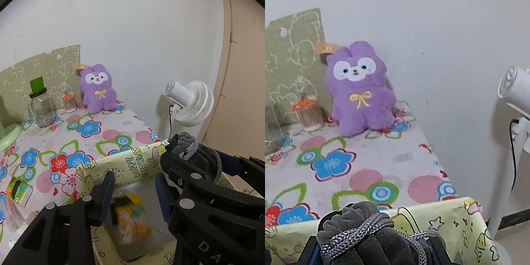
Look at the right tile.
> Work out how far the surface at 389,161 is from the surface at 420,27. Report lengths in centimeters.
36.6 centimeters
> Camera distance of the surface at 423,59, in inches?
24.6 inches
